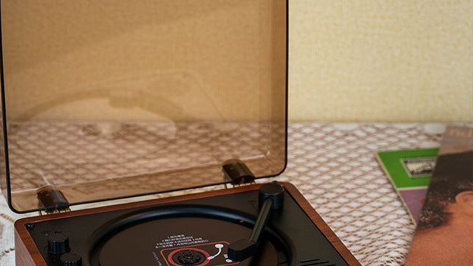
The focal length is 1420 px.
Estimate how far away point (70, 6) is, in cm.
98.4
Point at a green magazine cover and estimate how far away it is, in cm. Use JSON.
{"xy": [409, 174], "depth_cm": 112.9}
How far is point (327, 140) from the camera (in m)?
1.194
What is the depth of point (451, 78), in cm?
122.1
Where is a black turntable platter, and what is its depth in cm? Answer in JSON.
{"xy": [184, 259], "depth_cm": 93.0}
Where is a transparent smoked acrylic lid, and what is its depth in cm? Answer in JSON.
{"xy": [140, 76], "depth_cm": 103.5}
